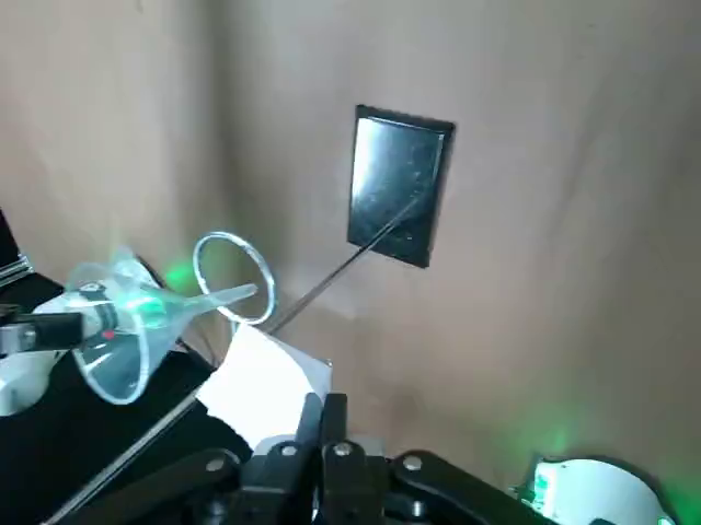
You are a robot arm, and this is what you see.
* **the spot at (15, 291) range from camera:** 135.5 centimeters
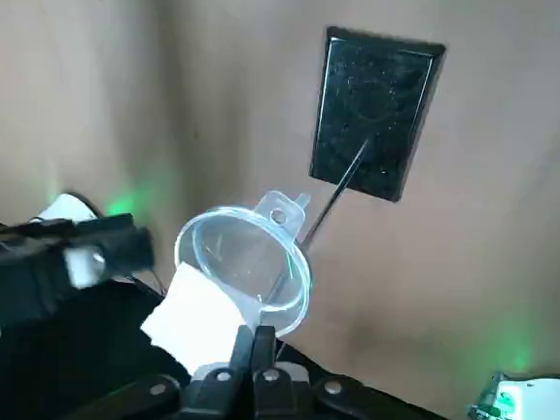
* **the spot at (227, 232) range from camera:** 24.2 centimeters
